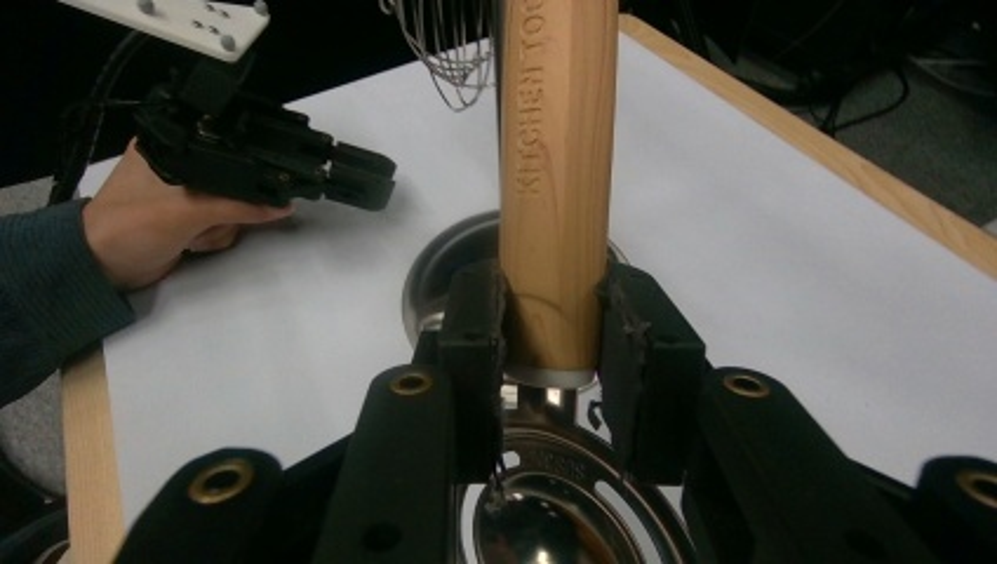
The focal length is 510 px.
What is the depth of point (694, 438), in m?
0.07
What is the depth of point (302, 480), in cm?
6.4
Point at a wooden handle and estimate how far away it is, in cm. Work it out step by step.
Position in the image: (558, 31)
Edges: (501, 189), (607, 193)
Apparent span = √((607 − 501)² + (193 − 189)²) = 106 px
Physical span ≈ 2.0 cm
Distance from the camera = focal length × physical span / apparent span = 510 × 2.0 / 106 = 9.6 cm
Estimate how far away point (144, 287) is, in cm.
34.0
